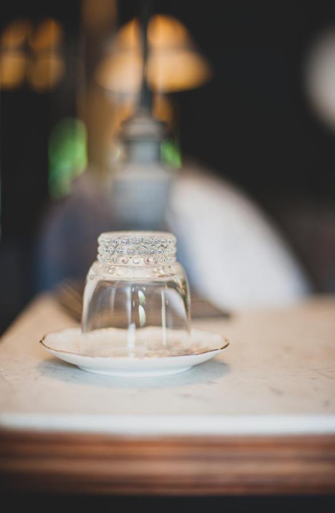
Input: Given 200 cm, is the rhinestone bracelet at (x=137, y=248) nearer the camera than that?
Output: Yes
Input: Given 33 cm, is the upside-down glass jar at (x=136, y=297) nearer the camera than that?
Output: No
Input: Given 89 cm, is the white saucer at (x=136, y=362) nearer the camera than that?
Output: Yes
